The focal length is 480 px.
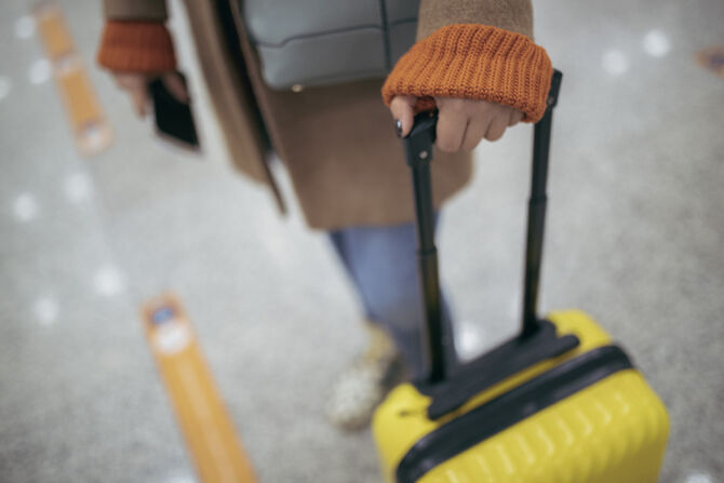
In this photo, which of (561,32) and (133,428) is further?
(561,32)

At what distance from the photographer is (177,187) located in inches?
83.9

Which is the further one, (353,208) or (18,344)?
(18,344)

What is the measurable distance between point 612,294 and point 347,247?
838mm

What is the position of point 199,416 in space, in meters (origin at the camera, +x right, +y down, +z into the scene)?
(-0.47, 0.50, 1.37)

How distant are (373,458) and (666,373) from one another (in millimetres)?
765

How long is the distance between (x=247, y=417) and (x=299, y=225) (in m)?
0.75

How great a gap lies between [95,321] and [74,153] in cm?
115

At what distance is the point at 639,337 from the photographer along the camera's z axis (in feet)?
4.20

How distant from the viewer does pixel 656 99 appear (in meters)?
1.90

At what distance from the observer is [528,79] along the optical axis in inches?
19.3

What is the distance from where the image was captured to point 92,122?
2.57 meters

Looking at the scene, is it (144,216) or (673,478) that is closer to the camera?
(673,478)

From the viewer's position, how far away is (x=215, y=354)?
1509 millimetres

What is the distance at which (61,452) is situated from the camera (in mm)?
1350

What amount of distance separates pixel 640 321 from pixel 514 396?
0.83 metres

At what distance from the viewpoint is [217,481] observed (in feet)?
4.05

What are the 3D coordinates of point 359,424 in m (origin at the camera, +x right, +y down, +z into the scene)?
(-0.01, 0.48, 1.25)

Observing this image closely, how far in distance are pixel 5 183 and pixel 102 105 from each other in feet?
2.15

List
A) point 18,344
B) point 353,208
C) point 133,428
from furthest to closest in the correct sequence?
point 18,344 → point 133,428 → point 353,208

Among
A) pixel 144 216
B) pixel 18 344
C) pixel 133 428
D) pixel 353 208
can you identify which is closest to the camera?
pixel 353 208

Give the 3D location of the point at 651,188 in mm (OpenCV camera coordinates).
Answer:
(989, -181, 1634)

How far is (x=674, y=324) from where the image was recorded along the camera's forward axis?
1283mm
